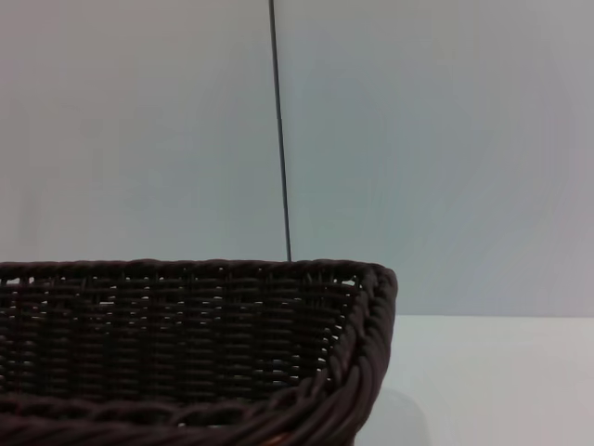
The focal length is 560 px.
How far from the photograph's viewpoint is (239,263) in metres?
0.33

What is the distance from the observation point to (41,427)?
0.455 feet

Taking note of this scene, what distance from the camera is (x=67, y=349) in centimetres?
34.3

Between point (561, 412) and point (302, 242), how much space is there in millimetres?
255

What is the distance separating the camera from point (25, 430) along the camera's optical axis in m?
0.14

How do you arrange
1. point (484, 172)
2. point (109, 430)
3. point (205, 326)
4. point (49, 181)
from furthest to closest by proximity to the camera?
point (49, 181) → point (484, 172) → point (205, 326) → point (109, 430)

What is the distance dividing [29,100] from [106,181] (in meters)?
0.10

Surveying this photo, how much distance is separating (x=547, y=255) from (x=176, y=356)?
327 millimetres

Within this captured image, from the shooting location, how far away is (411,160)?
19.13 inches

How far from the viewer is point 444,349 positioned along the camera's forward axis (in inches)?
17.87

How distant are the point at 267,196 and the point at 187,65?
0.13 meters

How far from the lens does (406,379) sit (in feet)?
1.34

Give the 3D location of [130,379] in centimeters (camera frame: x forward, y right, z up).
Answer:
(33.6, -10.3, -9.2)

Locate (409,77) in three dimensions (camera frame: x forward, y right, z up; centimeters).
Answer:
(46.9, 8.8, 12.2)

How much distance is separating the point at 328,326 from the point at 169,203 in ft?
0.91

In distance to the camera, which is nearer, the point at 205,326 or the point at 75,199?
the point at 205,326

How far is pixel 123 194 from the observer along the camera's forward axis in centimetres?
54.0

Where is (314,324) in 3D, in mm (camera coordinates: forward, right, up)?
(313, 6, -56)

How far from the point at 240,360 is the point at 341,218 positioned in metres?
0.21

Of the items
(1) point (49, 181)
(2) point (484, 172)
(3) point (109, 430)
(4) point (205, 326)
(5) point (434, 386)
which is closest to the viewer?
(3) point (109, 430)

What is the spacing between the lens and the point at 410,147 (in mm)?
483

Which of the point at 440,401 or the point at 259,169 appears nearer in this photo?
the point at 440,401

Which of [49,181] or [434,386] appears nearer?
[434,386]
